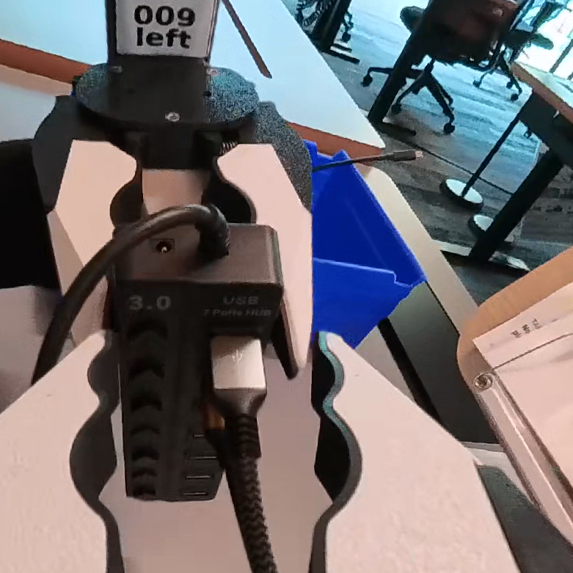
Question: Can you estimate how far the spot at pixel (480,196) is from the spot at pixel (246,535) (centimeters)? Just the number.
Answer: 352.2

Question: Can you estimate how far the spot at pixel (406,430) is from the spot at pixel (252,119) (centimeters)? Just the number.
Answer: 18.1

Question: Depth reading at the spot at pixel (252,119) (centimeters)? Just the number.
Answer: 25.3

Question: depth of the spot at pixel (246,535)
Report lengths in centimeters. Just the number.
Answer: 14.6

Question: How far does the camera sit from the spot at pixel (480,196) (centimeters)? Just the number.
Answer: 348.3

